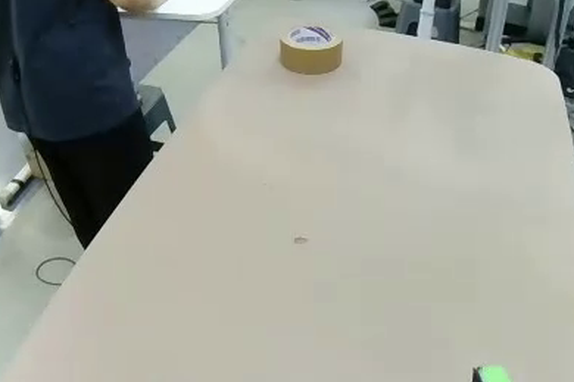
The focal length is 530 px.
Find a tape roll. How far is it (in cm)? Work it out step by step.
Pixel: (311, 52)
Opposite edges: (280, 50), (342, 50)
Size in pixels = 342 - 280 = 62 px
Physical size ≈ 10.6 cm
Distance = focal length * physical size / size in pixels = 530 * 10.6 / 62 = 90.6 cm
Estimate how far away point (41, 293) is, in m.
1.661
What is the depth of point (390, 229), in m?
0.631
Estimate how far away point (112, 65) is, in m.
0.971
